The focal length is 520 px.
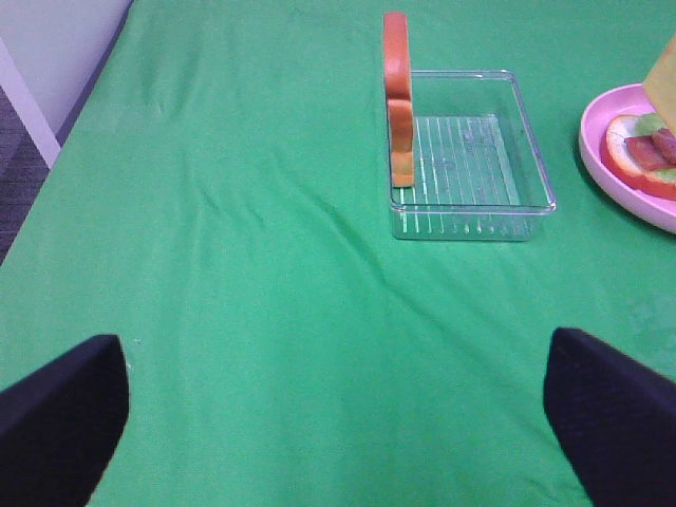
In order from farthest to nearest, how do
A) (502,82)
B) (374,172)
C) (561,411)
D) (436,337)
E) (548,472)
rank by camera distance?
(502,82) → (374,172) → (436,337) → (548,472) → (561,411)

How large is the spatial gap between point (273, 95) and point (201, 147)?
11.0cm

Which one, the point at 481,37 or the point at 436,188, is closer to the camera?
the point at 436,188

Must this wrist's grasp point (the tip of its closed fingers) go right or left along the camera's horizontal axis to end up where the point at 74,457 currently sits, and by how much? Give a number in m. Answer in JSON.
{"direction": "left", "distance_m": 0.049}

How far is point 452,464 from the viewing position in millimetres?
338

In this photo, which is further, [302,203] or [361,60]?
[361,60]

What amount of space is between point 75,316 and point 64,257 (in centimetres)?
6.3

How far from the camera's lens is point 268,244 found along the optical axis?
17.82 inches

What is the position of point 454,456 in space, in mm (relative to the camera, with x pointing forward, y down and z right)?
(341, 147, 77)

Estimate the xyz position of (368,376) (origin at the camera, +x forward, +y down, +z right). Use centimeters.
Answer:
(37.6, 10.5, 2.3)

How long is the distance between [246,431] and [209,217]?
198mm

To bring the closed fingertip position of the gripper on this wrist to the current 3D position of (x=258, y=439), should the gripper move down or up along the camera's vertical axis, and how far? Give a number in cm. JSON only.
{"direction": "down", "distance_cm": 10.7}

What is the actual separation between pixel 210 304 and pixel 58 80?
0.348m

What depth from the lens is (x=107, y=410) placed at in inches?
4.34

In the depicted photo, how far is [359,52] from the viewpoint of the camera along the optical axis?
25.36 inches

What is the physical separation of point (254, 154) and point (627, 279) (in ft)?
1.165

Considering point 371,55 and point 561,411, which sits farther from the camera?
point 371,55

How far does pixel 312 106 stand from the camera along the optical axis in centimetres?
57.7

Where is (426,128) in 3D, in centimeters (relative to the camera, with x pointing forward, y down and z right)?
(55.3, -10.8, 9.6)

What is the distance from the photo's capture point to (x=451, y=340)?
0.394m

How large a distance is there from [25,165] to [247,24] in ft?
3.492

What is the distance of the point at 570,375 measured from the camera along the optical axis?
0.362 feet

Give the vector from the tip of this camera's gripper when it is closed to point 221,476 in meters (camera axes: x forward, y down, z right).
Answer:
(0.213, 0.125, -0.073)

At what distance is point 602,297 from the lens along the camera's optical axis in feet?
1.373

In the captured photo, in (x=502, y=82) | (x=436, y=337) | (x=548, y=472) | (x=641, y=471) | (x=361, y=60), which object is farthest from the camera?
(x=361, y=60)

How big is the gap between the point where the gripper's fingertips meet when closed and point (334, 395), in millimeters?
260

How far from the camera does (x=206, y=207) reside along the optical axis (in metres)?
0.481
